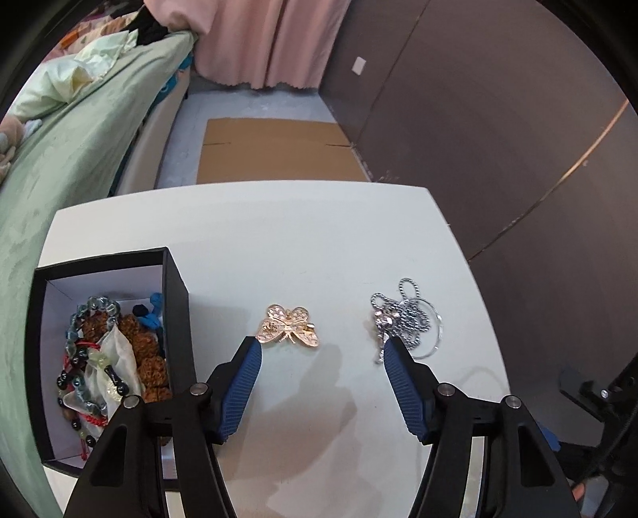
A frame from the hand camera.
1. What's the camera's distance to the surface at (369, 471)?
approx. 12.6 centimetres
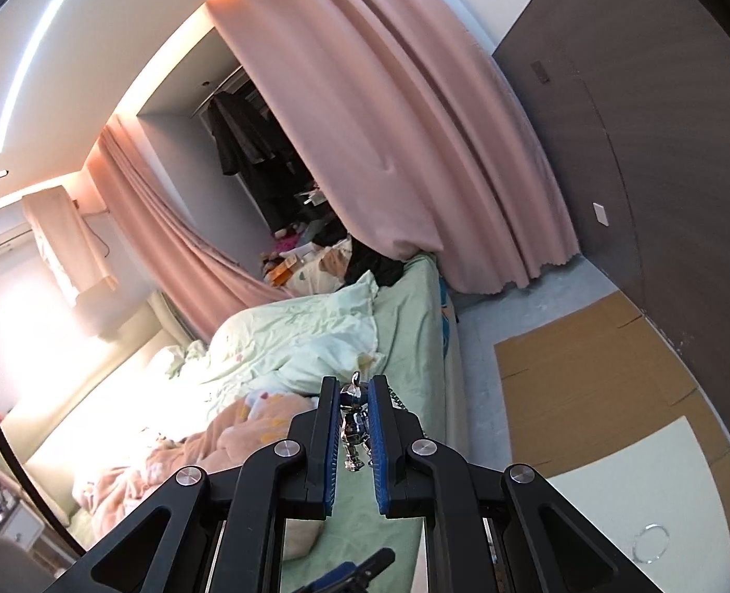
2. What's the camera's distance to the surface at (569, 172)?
approx. 115.7 centimetres
